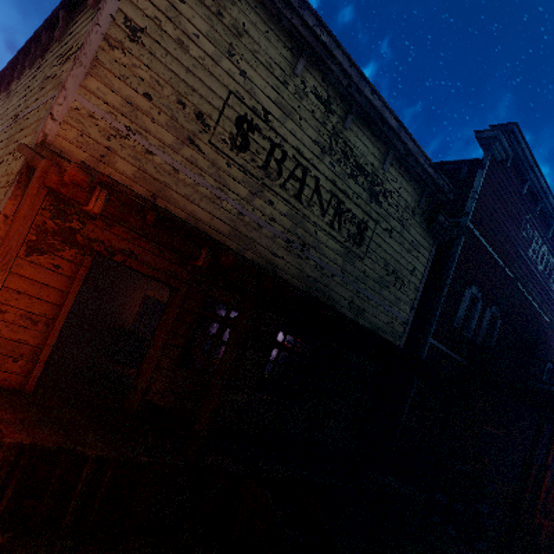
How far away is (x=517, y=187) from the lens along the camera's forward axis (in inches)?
651

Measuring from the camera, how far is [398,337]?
12261mm

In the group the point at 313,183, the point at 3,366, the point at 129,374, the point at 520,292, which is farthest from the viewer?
the point at 520,292

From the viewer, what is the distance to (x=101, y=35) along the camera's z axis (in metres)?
6.33

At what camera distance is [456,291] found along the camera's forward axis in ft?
47.4

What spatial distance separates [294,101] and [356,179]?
7.95 ft

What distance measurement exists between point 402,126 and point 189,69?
18.2ft

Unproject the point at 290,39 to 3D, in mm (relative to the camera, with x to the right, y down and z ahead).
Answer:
(257, -4490, 8593)

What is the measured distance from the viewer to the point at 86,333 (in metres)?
14.5

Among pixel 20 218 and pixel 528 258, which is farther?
pixel 528 258

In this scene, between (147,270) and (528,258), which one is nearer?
(147,270)

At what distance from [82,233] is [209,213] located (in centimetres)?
220

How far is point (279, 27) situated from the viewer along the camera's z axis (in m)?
8.39

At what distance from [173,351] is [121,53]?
184 inches

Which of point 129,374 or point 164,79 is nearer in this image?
point 164,79

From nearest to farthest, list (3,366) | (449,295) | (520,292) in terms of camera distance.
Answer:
(3,366) < (449,295) < (520,292)

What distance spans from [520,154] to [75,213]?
602 inches

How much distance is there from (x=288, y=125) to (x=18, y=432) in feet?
22.6

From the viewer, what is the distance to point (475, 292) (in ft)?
50.0

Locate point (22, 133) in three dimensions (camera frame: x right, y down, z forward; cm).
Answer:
(-400, -225, 707)

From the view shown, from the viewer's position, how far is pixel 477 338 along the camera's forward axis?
15.9 metres

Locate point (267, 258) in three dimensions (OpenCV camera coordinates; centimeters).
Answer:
(-17, -36, 881)

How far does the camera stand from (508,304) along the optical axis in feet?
57.3
